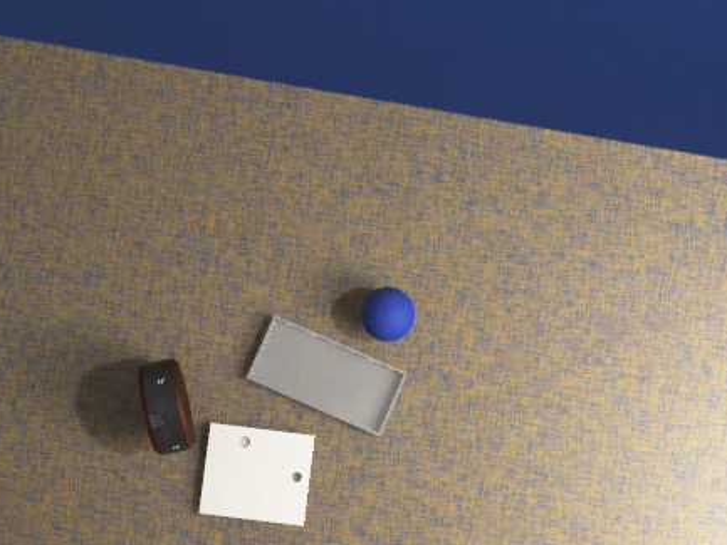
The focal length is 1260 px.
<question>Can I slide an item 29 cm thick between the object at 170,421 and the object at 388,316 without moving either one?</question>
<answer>nope</answer>
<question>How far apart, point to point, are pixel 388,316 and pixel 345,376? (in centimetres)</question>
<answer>8</answer>
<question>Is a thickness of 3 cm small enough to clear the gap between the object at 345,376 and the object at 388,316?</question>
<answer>nope</answer>
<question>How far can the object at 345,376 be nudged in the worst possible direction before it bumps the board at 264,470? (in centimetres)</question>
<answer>2</answer>
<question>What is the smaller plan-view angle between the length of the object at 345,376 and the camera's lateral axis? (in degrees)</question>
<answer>23</answer>
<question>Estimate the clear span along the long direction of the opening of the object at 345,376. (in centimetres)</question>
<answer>13</answer>
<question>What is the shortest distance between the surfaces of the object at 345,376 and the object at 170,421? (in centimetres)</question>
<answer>6</answer>
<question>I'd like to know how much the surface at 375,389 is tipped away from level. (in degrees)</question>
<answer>0</answer>
